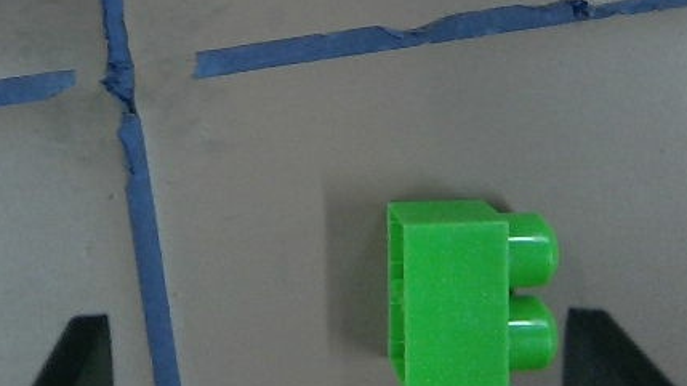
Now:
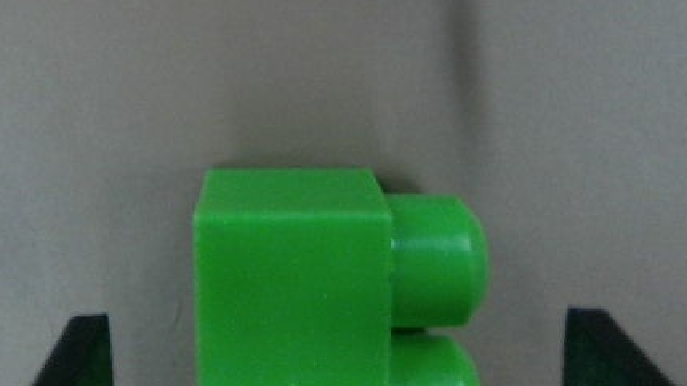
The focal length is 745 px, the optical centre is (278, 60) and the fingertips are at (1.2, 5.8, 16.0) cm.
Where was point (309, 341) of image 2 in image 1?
[466, 295]
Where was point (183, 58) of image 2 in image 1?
[374, 137]
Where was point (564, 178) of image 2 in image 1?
[593, 201]
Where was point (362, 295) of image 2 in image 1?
[493, 269]
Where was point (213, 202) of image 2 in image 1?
[407, 219]
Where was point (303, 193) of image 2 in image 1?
[453, 213]
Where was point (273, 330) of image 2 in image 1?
[446, 289]
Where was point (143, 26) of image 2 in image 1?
[351, 119]
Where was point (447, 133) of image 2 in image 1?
[525, 176]
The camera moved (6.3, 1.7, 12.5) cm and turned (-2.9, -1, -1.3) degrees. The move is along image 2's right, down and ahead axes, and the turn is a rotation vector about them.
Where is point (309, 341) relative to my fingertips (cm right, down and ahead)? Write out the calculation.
Same point in image 1: (466, 295)
Lens distortion: small
Without the rotation = (466, 295) rotated by (2.9, 1, 1.3) degrees = (472, 259)
Parallax in x = 472 - 309 = 163 px
Pixels from centre = 472 - 278 = 194 px
Depth = (focal length * move right - pixels from centre * move ahead) / parallax = (745 * 6.3 - 194 * 12.5) / 163 = (4693.5 - 2425) / 163 = 2268.5 / 163 = 13.9 cm
Right of the camera = (x - centre x) * depth / focal length = (309 - 278) * 13.9 / 745 = 0.6 cm
Down from the camera = (y - centre y) * depth / focal length = (341 - 60) * 13.9 / 745 = 5.2 cm
From the fingertips = (right, down, depth) - fingertips = (0.6, 5.2, 13.9) - (1.2, 5.8, 16.0) = (-0.6, -0.6, -2.1) cm
Would the fingertips close on that exact spot? yes
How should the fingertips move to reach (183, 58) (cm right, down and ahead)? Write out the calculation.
Same point in image 1: (374, 137)
Lens distortion: small
Without the rotation = (374, 137) rotated by (2.9, 1, 1.3) degrees = (385, 101)
Parallax in x = 385 - 183 = 202 px
Pixels from centre = 385 - 278 = 107 px
Depth = (focal length * move right - pixels from centre * move ahead) / parallax = (745 * 6.3 - 107 * 12.5) / 202 = (4693.5 - 1337.5) / 202 = 3356 / 202 = 16.6 cm
Right of the camera = (x - centre x) * depth / focal length = (183 - 278) * 16.6 / 745 = -2.1 cm
Down from the camera = (y - centre y) * depth / focal length = (58 - 60) * 16.6 / 745 = 0.0 cm
From the fingertips = (right, down, depth) - fingertips = (-2.1, 0.0, 16.6) - (1.2, 5.8, 16.0) = (-3.3, -5.8, 0.6) cm
Would the fingertips close on that exact spot? no
